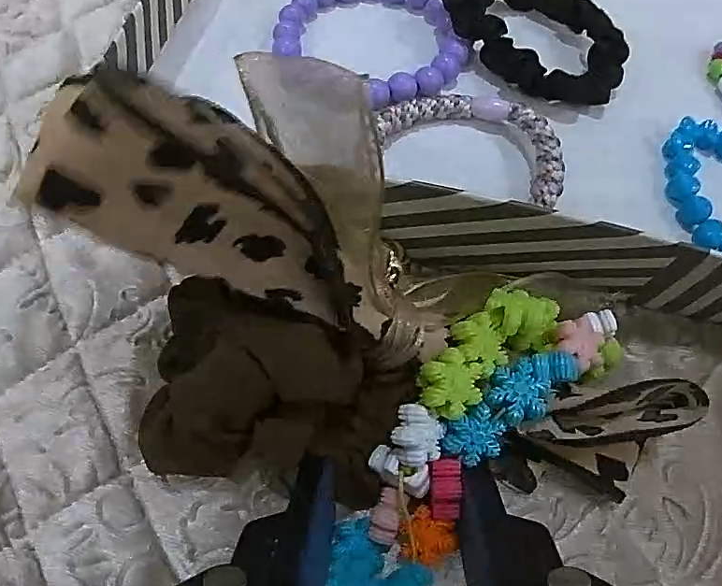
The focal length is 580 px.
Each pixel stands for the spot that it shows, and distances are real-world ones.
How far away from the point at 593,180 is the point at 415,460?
0.106m

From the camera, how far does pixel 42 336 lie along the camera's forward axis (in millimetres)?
134

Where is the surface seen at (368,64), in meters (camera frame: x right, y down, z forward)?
(0.002, -0.075, 0.178)

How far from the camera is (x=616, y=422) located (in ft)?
0.383

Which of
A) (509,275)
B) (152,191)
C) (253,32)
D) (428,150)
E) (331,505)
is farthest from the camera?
(253,32)

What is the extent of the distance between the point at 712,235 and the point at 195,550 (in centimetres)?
16.4

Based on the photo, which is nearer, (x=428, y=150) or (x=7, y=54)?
(x=428, y=150)

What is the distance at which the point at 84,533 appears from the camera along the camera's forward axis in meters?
0.111

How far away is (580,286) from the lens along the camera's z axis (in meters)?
0.134

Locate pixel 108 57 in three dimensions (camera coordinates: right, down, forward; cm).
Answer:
(-6.5, -6.2, 13.1)

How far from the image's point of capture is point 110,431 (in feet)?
0.405

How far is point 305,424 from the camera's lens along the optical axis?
0.108 metres

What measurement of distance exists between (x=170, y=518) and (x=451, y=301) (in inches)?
3.04

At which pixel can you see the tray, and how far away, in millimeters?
(585, 250), 122 millimeters

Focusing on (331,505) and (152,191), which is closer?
(152,191)

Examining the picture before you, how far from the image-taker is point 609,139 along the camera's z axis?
171mm

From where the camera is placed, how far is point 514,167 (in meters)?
0.159

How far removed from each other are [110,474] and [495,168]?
5.05 inches
